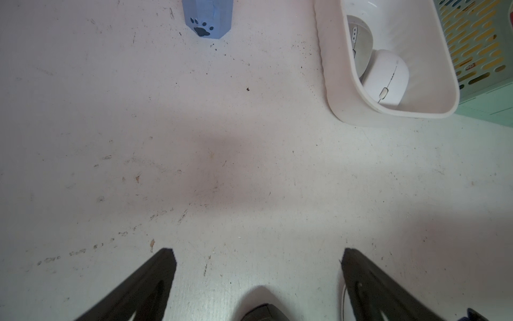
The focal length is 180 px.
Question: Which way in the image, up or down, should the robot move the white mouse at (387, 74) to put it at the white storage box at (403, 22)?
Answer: up

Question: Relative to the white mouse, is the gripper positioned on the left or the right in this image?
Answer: left

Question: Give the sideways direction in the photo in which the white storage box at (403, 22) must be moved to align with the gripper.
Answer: left

